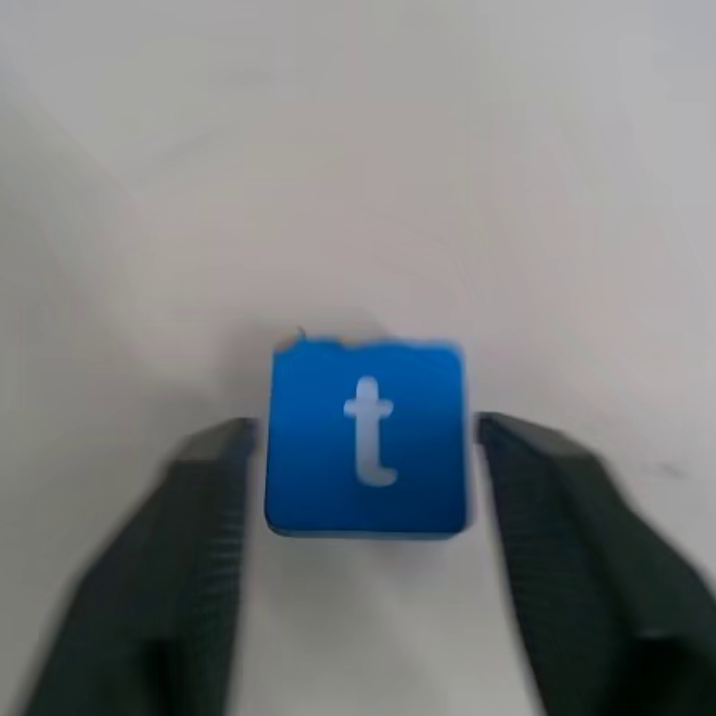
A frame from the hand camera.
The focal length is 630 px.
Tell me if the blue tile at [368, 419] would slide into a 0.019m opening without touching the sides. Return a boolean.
false

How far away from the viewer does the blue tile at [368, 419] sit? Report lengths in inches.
4.1in

